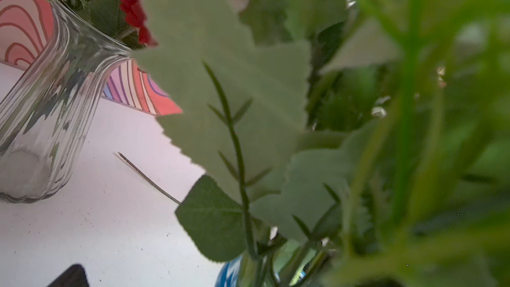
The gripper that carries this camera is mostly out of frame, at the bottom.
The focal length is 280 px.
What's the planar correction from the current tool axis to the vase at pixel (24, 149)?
Shift 205 millimeters left and 67 millimeters down.
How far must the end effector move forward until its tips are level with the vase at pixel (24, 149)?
Still 184 millimeters.
